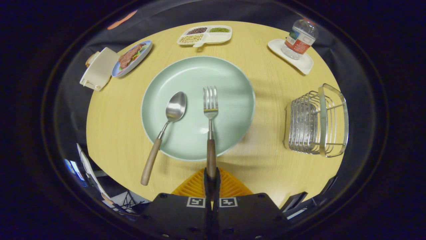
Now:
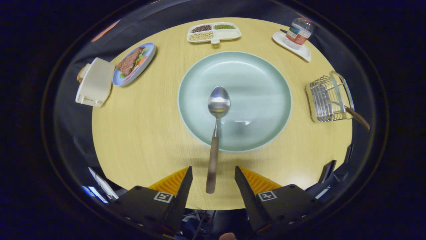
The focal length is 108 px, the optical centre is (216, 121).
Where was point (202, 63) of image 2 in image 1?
[175, 67]
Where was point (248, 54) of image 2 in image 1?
[222, 60]
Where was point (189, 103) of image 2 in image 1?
[154, 104]
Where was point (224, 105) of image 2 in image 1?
[178, 111]
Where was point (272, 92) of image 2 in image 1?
[237, 104]
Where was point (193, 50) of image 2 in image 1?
[179, 52]
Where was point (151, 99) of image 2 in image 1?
[132, 95]
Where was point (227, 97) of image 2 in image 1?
[183, 104]
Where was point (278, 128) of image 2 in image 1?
[228, 145]
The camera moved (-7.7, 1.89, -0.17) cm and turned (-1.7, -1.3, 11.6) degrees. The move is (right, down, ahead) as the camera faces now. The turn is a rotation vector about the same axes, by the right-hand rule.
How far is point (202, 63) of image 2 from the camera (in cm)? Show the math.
Same point in image 1: (175, 67)
Lens distortion: too large to triangulate
Estimated depth: about 18.1 cm
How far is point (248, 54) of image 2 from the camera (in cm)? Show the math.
Same point in image 1: (222, 60)
Lens distortion: too large to triangulate
Estimated depth: about 16.9 cm
